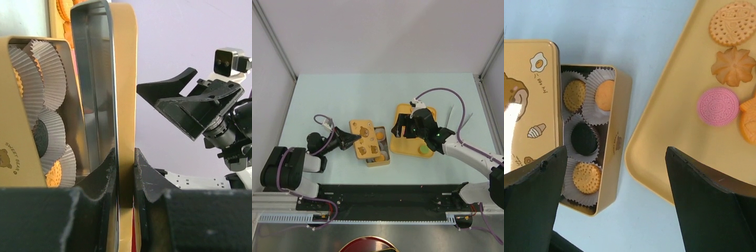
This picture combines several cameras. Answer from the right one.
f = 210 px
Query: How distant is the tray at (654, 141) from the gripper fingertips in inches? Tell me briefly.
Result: Straight-line range from the fingertips to the tray at (654, 141): 5.0 inches.
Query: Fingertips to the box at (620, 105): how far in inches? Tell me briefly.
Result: The Euclidean distance from the gripper fingertips to the box at (620, 105) is 4.8 inches.
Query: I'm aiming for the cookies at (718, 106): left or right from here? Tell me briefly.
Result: For alignment with the cookies at (718, 106), the direction of travel is right.
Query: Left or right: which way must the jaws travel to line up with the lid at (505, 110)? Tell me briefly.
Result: To reach the lid at (505, 110), the hand has to go left.
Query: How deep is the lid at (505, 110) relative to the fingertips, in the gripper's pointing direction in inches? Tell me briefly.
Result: Along the tool axis, the lid at (505, 110) sits beyond the tool tip by 3.2 inches.
